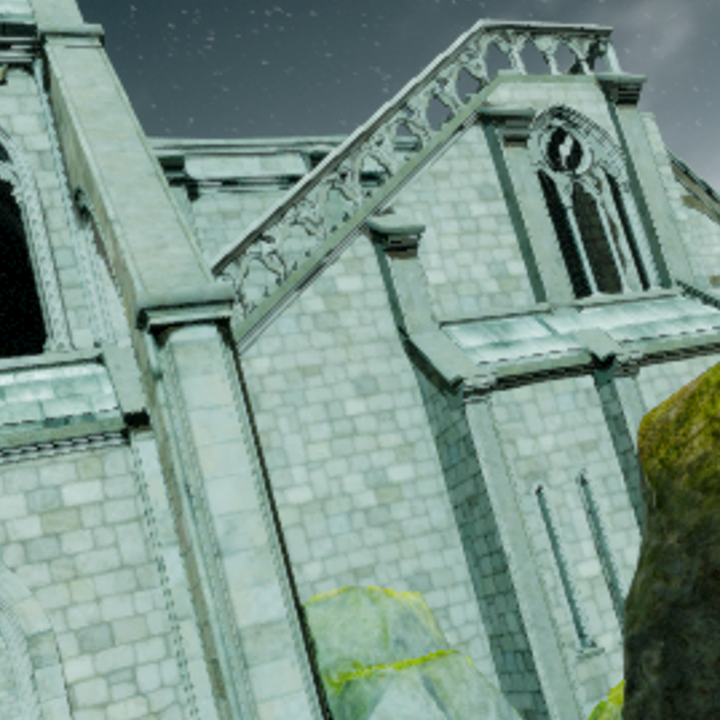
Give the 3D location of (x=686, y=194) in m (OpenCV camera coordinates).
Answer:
(9.27, -4.57, 24.12)

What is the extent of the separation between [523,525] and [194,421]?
6969mm

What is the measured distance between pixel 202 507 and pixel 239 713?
78.6 inches

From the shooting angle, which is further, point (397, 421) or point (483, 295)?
point (483, 295)

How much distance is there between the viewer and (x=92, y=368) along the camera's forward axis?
43.9 ft

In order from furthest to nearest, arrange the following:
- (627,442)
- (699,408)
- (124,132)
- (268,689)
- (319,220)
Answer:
(319,220), (627,442), (124,132), (268,689), (699,408)

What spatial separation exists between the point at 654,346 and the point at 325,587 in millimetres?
7800

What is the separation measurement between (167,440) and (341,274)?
26.4 ft

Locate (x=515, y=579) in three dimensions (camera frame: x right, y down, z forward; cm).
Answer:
(251, 356, 1325)

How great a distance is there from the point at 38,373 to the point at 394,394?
19.2ft

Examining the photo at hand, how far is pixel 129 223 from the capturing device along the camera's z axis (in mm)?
10155

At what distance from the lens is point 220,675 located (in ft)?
28.5

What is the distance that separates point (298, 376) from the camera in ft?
50.0

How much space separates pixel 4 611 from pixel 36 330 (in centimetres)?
1367

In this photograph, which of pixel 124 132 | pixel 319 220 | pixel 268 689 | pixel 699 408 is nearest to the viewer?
pixel 699 408

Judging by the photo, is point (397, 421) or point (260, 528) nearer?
point (260, 528)

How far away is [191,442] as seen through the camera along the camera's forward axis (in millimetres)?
8583

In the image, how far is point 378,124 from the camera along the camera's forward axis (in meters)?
17.5

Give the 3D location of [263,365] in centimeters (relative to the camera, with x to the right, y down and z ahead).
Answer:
(-160, 18, 1513)

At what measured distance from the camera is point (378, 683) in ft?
28.5

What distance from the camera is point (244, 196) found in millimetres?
19145

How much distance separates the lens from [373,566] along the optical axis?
1433 cm

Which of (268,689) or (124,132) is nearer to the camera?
(268,689)
